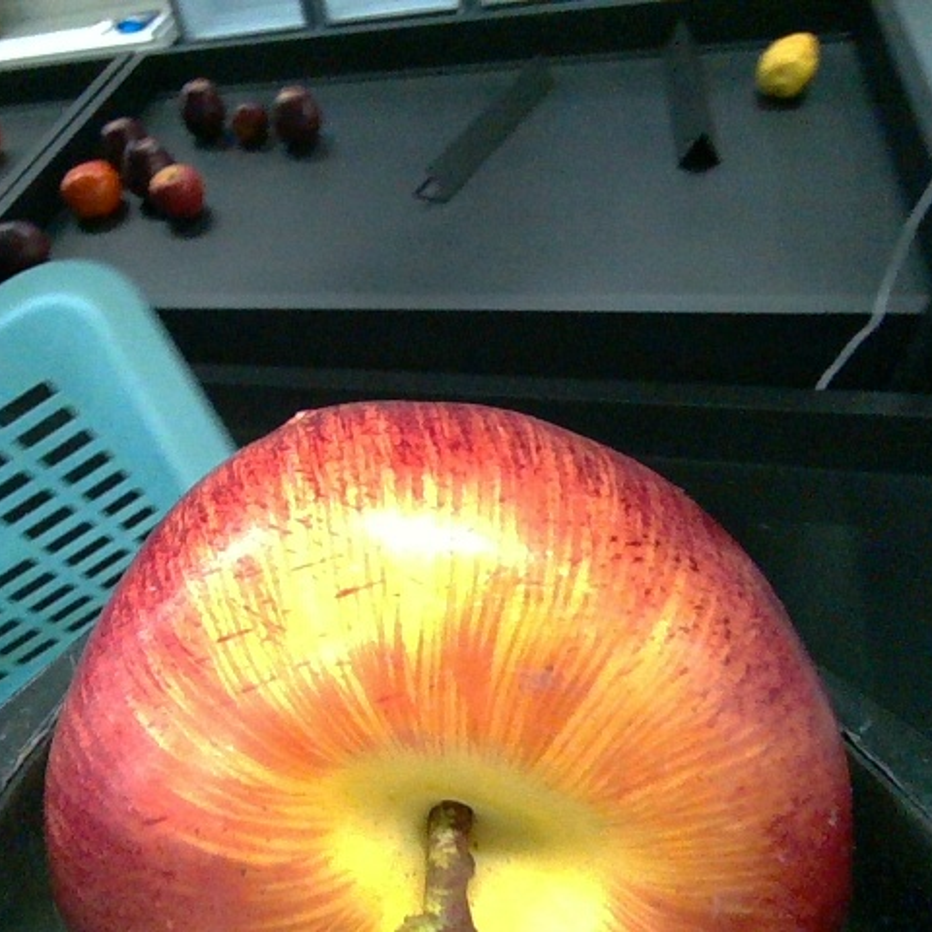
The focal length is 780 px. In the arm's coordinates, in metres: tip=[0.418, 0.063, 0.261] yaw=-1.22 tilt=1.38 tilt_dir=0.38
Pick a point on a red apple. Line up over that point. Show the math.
Red apple: pixel (451, 682)
Spot straight below the gripper: (426, 648)
Offset right in the picture ≈ 0.004 m
Offset up in the picture ≈ -0.027 m
Picture right, in the arm's axes = (cos(yaw), sin(yaw)) = (cos(-1.22), sin(-1.22)) = (0.344, -0.939)
Picture up, in the arm's axes = (-sin(yaw), cos(yaw)) = (0.939, 0.344)
Move = offset right × picture right + offset up × picture up = 0.004 × (0.344, -0.939) + (-0.027) × (0.939, 0.344) = (-0.024, -0.013) m
Goal = tip + move = (0.418, 0.063) + (-0.024, -0.013) = (0.394, 0.050) m
Length of the move = √((-0.024)² + (-0.013)²) = 0.027 m
Already lined up (within 0.02 m)? 0.027 ≥ 0.02, so no
